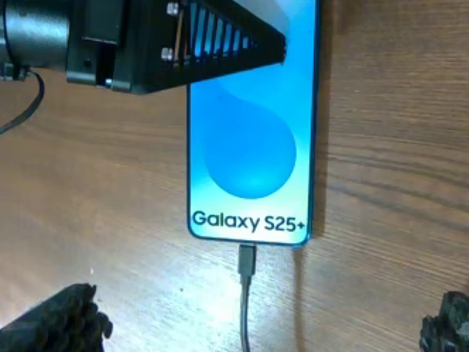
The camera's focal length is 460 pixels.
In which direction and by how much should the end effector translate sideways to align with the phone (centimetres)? 1.1 left
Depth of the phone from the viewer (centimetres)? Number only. 27.2
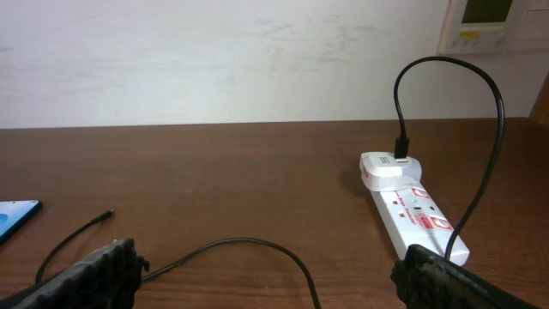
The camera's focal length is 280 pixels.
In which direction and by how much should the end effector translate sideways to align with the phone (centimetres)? 34.4 left
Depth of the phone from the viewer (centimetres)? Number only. 37.3
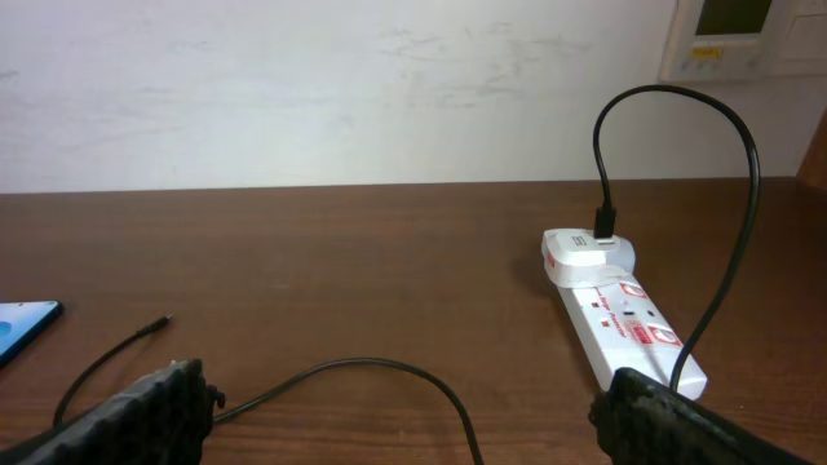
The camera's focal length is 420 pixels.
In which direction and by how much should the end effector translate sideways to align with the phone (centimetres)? 34.3 left
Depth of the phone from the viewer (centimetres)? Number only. 37.2
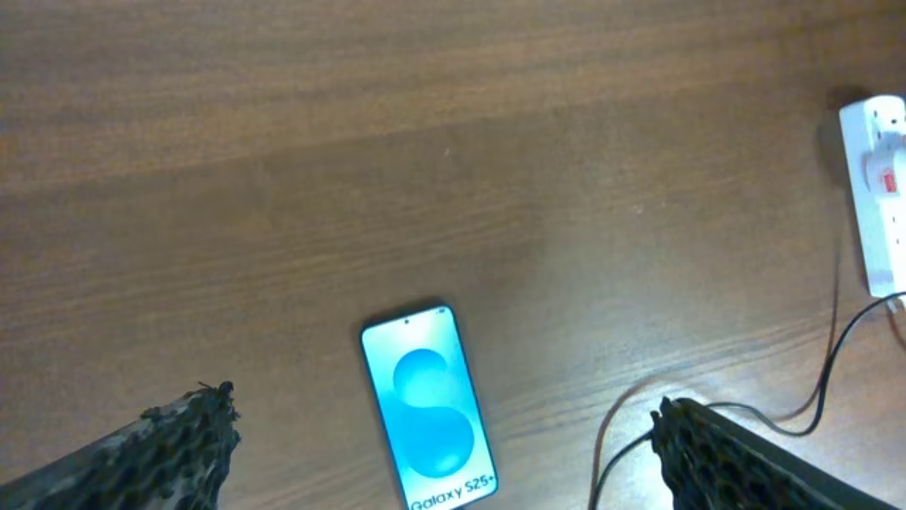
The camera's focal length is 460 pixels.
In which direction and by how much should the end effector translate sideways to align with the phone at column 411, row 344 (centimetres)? 3.2 left
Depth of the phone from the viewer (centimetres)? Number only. 35.0
